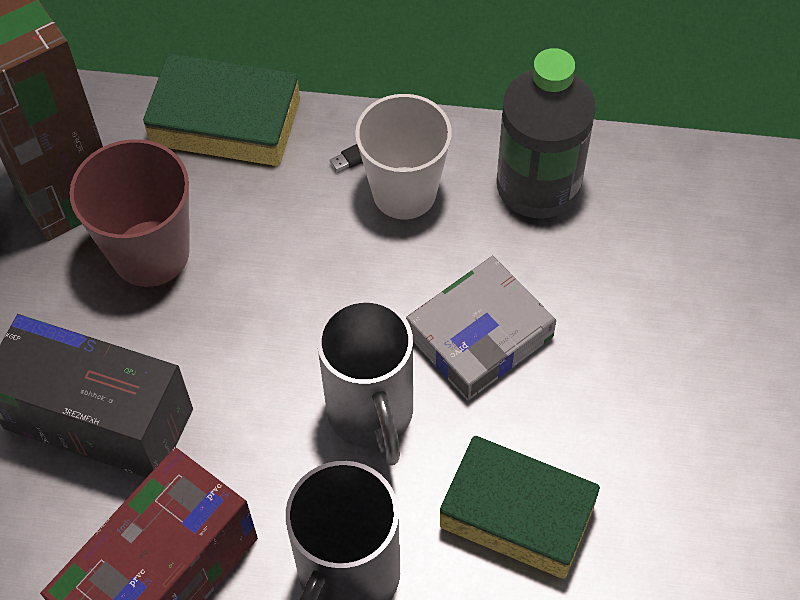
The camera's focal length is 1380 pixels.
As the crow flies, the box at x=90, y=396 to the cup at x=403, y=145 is thirty-three centimetres.
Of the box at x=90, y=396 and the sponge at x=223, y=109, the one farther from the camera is the sponge.
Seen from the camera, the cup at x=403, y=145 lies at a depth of one hundred twelve centimetres.
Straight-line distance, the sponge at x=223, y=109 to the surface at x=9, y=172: eighteen centimetres.
